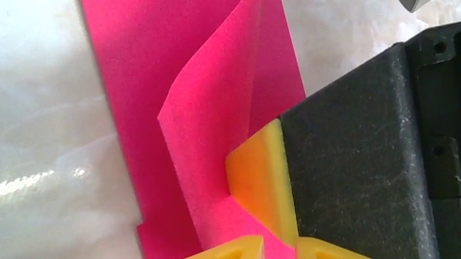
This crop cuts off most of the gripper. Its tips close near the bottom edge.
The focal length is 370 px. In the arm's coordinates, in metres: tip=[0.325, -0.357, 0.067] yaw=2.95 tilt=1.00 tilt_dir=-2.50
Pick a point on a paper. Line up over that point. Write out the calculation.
Paper: pixel (191, 36)
Spot straight below the gripper: (176, 239)
Gap right in the picture ≈ 0.000 m
Gap up in the picture ≈ 0.076 m
Picture right, in the arm's axes = (cos(yaw), sin(yaw)) = (cos(2.95), sin(2.95)) = (-0.982, 0.190)
Picture up, in the arm's axes = (-sin(yaw), cos(yaw)) = (-0.190, -0.982)
Move = gap right × picture right + gap up × picture up = 0.000 × (-0.982, 0.190) + 0.076 × (-0.190, -0.982) = (-0.014, -0.075) m
New position = tip + move = (0.325, -0.357) + (-0.014, -0.075) = (0.311, -0.432) m
Distance to move = √((-0.014)² + (-0.075)²) = 0.076 m
Lined up to begin with (within 0.02 m)? 0.076 ≥ 0.02, so no
